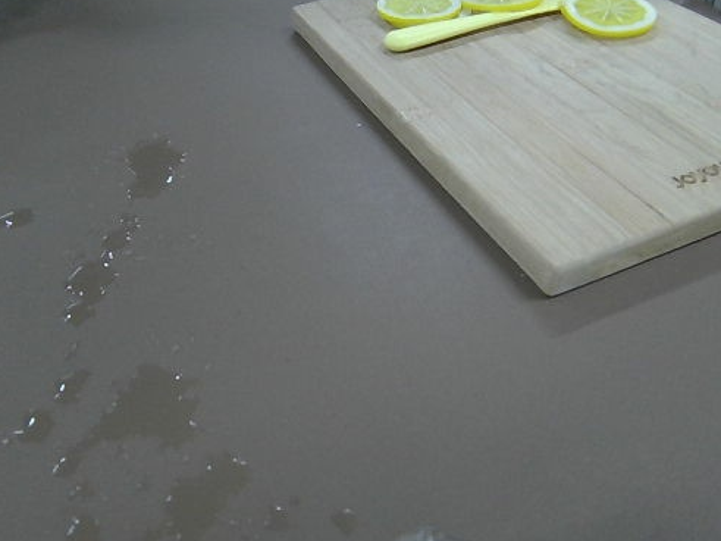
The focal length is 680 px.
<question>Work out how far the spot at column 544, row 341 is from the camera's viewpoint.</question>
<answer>Around 27.7 cm.</answer>
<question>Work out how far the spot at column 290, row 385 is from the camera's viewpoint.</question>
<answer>Around 26.8 cm.</answer>
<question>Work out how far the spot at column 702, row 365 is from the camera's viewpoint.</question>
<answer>Around 26.3 cm.</answer>
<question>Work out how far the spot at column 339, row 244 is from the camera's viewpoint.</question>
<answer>Around 33.0 cm.</answer>
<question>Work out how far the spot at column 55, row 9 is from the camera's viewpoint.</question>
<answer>Around 58.2 cm.</answer>
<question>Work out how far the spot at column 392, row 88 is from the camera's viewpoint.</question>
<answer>Around 40.7 cm.</answer>
